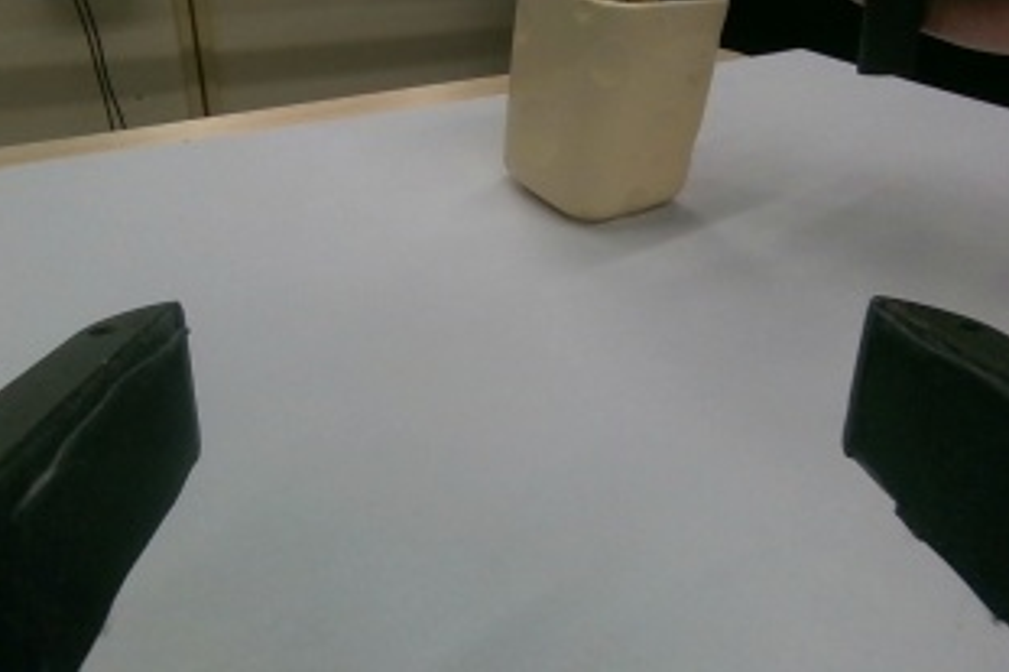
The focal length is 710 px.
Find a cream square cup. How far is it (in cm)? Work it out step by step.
Position in the image: (611, 76)
Edges: (598, 217), (622, 1)
Apparent span = √((622 − 598)² + (217 − 1)²) = 217 px
Real span ≈ 10.2 cm
Depth = focal length × real span / apparent span = 710 × 10.2 / 217 = 33.4 cm
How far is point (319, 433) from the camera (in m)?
0.23
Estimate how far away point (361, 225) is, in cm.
35.0
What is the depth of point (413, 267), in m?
0.32
